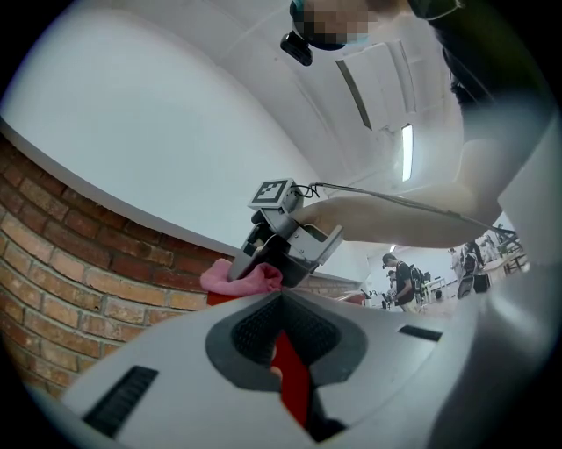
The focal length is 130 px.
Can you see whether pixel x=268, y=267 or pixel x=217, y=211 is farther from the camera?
pixel x=217, y=211
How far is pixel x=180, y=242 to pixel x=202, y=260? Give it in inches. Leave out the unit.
3.9
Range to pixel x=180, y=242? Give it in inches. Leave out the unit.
14.7
